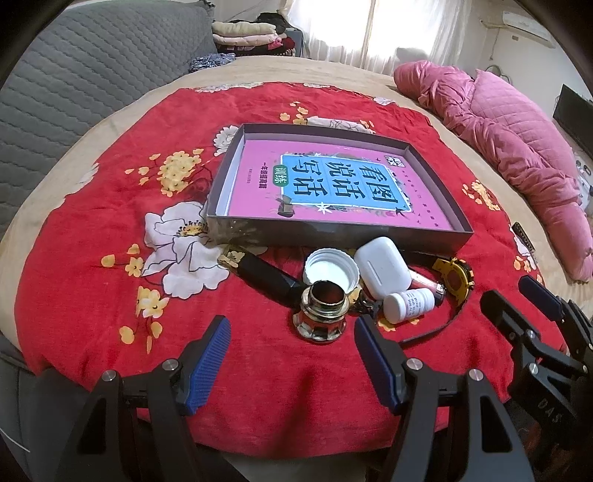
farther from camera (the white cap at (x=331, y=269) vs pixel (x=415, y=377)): the white cap at (x=331, y=269)
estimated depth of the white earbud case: 0.200 m
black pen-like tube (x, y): (x=262, y=272)
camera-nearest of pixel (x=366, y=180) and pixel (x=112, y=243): pixel (x=112, y=243)
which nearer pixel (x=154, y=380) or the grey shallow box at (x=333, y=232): pixel (x=154, y=380)
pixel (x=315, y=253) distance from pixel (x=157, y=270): 0.148 m
